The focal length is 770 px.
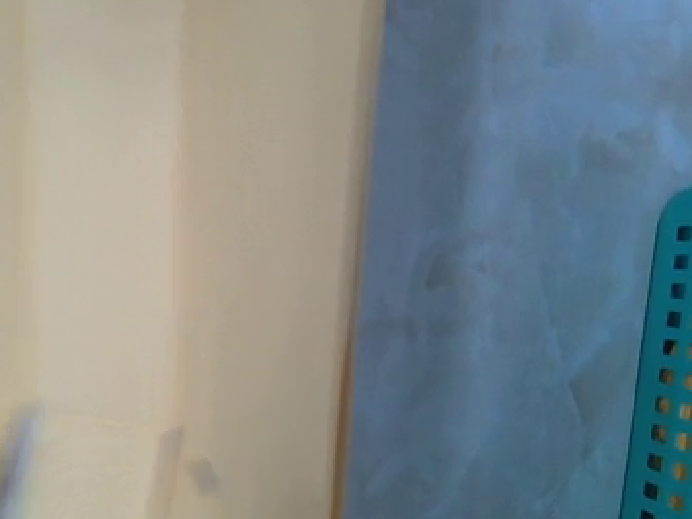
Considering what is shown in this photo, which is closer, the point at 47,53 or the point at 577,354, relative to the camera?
the point at 47,53

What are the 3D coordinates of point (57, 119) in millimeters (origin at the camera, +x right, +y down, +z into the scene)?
(-73, -35, 192)

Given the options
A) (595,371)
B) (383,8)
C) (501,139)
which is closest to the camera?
(383,8)

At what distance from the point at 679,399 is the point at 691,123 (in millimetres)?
113

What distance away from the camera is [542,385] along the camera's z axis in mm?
281

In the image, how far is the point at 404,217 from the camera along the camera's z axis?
251 millimetres

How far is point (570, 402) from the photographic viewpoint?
0.287 m

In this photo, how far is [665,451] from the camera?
0.276 m

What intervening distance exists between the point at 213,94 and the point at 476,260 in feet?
0.365

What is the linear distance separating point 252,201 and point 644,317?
0.184 meters

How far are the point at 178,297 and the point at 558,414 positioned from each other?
0.156m

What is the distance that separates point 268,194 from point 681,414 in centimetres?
17.6

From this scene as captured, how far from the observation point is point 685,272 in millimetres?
280

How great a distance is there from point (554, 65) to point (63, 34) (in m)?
0.170

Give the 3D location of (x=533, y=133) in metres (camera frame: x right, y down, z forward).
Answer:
(0.066, -0.044, 0.275)

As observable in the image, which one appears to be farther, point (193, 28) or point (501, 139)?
point (501, 139)

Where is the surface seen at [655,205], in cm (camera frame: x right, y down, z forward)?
(12.2, -2.1, 30.6)

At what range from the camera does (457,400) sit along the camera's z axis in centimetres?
26.3

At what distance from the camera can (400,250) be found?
9.85 inches

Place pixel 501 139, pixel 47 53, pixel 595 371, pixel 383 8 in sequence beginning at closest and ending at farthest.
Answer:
1. pixel 47 53
2. pixel 383 8
3. pixel 501 139
4. pixel 595 371

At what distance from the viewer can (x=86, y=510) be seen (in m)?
0.196

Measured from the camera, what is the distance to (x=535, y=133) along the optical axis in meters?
0.275
